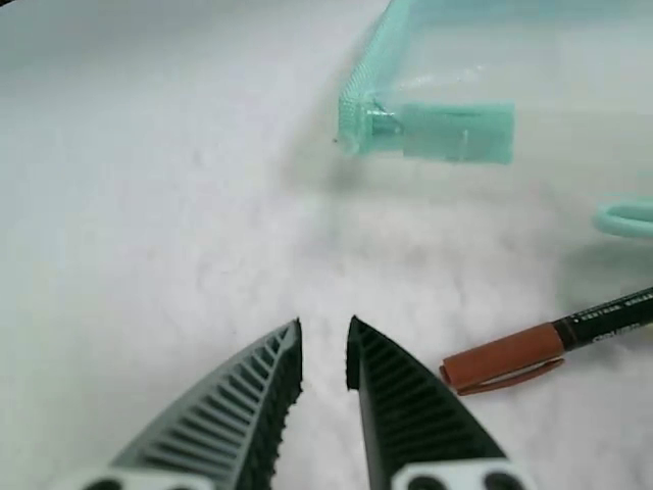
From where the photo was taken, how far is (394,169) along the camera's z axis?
207 mm

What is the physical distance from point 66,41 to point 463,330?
11.94 inches

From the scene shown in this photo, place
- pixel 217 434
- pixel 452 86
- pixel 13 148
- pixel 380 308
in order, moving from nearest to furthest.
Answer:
1. pixel 217 434
2. pixel 380 308
3. pixel 452 86
4. pixel 13 148

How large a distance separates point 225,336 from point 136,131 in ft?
0.437

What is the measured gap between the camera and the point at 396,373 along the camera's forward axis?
0.108 metres

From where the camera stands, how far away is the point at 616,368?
0.156m

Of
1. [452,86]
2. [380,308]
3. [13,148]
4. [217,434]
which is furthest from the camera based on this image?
[13,148]

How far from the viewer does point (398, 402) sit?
9.7 cm

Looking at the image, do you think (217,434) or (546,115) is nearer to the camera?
(217,434)

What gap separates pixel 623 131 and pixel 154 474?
0.682ft

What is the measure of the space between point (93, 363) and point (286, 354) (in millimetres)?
126

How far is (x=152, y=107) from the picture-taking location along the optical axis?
0.845ft

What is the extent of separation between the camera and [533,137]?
7.82 inches

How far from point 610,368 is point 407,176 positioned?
0.347 ft

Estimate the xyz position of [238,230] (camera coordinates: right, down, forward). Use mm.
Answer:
(-42, -7, 212)

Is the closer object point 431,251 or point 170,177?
point 431,251

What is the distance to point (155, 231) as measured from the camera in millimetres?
223

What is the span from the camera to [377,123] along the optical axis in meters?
0.191

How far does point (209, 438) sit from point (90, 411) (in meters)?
0.136

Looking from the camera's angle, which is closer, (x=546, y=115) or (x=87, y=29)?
(x=546, y=115)

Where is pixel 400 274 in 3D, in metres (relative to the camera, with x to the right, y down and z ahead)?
(0.029, 0.011, 0.187)

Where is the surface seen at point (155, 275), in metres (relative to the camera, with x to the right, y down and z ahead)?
(-0.079, 0.013, 0.212)

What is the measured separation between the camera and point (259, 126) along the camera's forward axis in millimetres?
235
